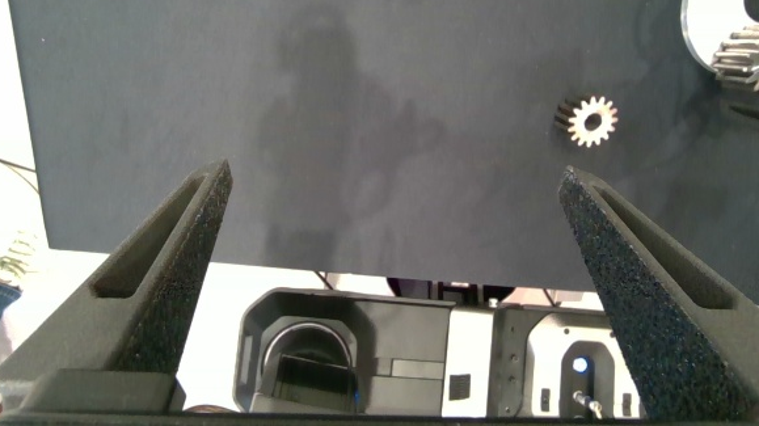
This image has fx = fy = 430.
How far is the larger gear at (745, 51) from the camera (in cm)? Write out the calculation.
Real size ≈ 4.6 cm
Opposite edges: (745, 28), (745, 84)
Apparent size = 84 - 28 = 56 px
Distance from the camera = focal length × real size / apparent size = 430 × 4.6 / 56 = 35.3 cm
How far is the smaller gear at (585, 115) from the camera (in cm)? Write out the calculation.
Real size ≈ 4.0 cm
Opposite edges: (585, 97), (585, 146)
Apparent size = 146 - 97 = 49 px
Distance from the camera = focal length × real size / apparent size = 430 × 4.0 / 49 = 35.1 cm
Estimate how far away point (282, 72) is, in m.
0.346
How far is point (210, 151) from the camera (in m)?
0.365
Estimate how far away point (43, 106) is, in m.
0.343
